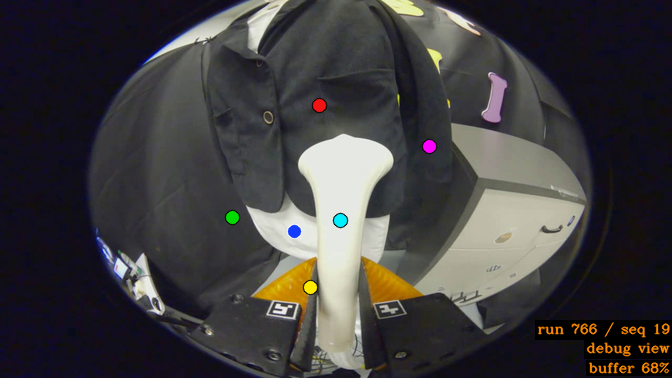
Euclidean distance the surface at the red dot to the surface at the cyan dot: 6 inches
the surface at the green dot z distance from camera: 37 inches
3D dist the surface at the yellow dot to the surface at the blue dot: 10 inches
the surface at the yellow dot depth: 4 inches
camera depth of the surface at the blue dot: 13 inches
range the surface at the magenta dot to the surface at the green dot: 45 inches
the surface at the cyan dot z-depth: 5 inches
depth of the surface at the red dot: 7 inches
